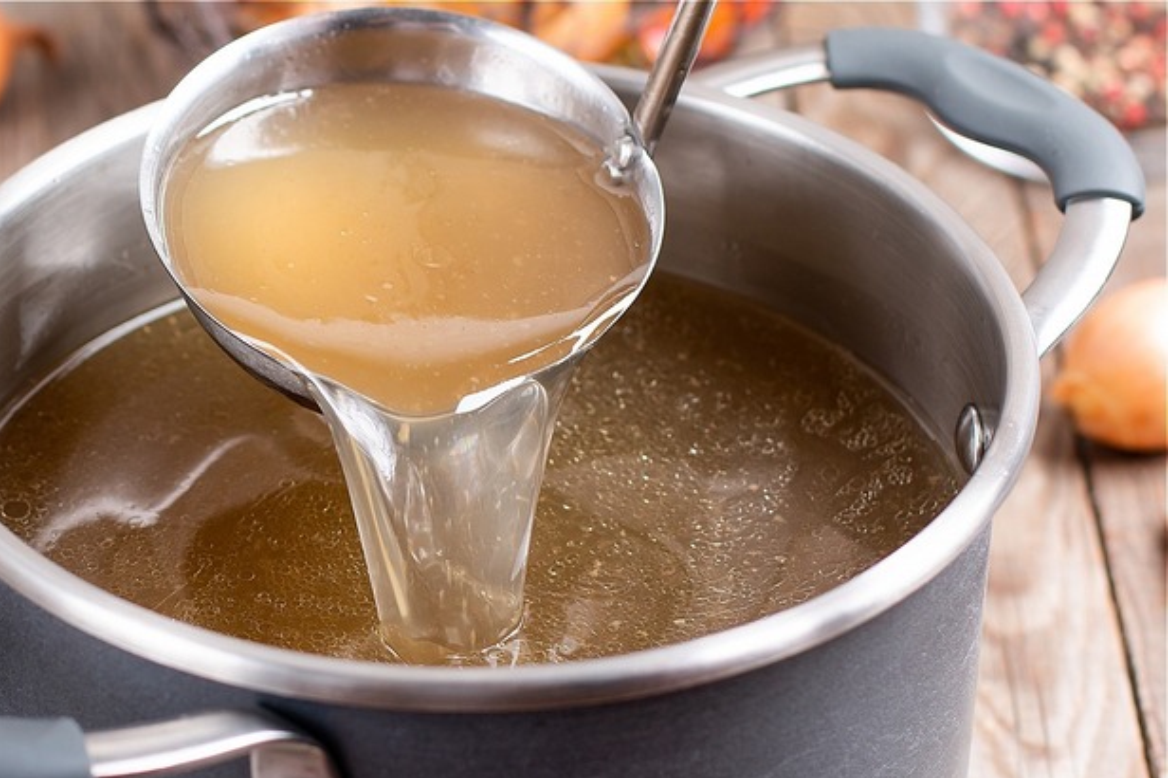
<question>In this picture, how far from the camera is the pot handle at (998, 124)?</question>
<answer>29.0 inches</answer>
